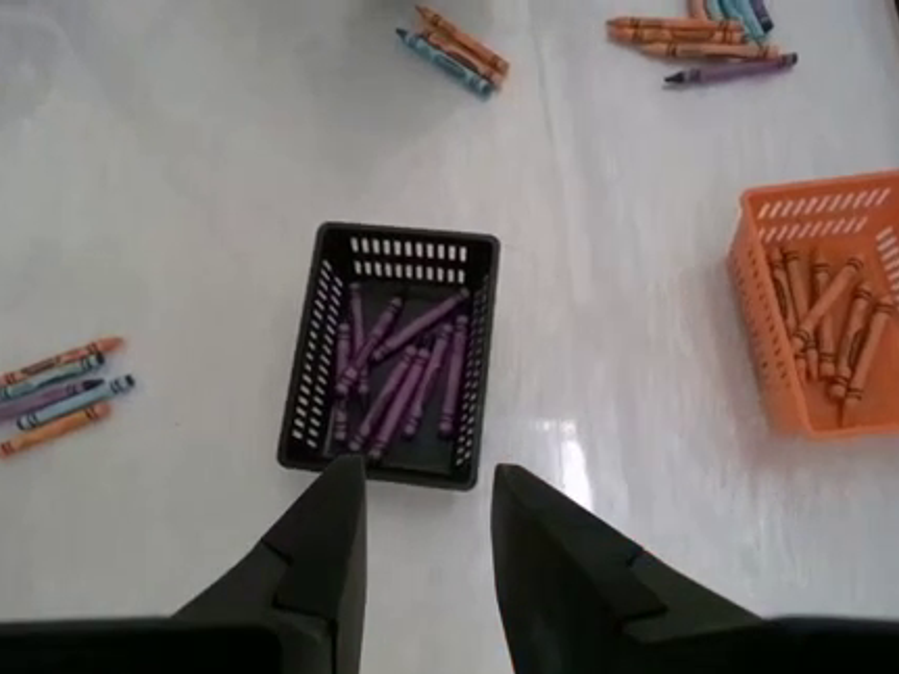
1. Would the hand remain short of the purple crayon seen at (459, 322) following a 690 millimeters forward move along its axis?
no
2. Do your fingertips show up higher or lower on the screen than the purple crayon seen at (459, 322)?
lower
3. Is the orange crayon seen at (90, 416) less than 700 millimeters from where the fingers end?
yes
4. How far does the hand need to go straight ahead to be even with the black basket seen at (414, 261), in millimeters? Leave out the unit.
335
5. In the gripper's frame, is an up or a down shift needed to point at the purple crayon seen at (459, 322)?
down
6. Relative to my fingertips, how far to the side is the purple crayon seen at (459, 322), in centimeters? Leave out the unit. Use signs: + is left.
-5.0
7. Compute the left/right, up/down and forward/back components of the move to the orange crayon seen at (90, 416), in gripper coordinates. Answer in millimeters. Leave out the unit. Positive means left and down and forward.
(196, 129, 318)
